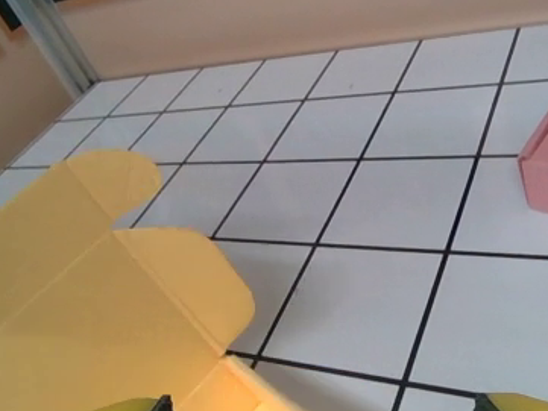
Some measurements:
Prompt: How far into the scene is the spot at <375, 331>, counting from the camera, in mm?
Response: Depth: 365 mm.

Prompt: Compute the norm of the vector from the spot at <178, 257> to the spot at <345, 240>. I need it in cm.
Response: Somewhere around 17.8 cm.

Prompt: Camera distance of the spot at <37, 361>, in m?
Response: Close to 0.270 m.

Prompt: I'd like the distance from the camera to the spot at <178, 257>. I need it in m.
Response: 0.289 m, roughly.

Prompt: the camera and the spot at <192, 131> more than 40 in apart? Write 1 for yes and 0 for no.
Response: 0

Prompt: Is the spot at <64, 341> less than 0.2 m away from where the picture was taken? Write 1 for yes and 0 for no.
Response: 0

